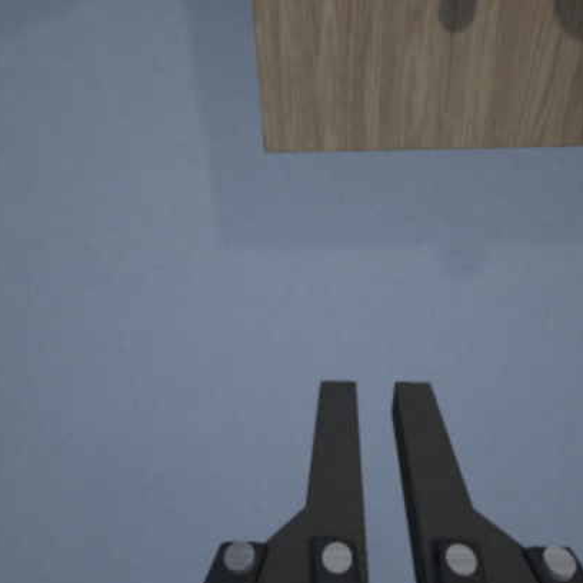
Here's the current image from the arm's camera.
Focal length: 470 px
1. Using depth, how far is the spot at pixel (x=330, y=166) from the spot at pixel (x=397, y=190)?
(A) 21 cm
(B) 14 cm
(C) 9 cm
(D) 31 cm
A
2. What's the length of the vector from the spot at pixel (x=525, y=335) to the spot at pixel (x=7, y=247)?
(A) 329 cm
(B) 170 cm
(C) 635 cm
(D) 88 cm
B
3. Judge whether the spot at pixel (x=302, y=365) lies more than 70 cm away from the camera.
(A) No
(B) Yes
B
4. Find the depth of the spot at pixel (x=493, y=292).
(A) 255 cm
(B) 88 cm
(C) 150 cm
C
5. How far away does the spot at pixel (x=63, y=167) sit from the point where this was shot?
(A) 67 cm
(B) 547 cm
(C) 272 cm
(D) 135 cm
D
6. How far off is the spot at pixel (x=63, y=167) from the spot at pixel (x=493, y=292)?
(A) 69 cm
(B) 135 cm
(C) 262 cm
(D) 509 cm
B
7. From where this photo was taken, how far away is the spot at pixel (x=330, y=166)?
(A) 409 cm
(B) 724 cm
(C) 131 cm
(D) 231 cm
C
